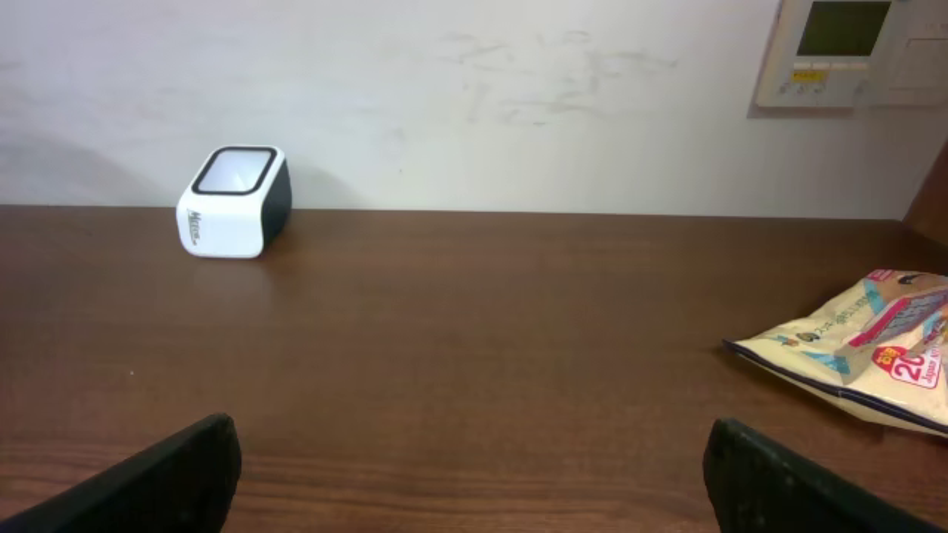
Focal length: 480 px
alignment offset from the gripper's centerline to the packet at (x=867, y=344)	0.289m right; 0.126m down
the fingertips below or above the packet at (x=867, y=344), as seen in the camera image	below
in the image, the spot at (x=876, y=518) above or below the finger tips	below
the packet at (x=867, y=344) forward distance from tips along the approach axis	0.222m
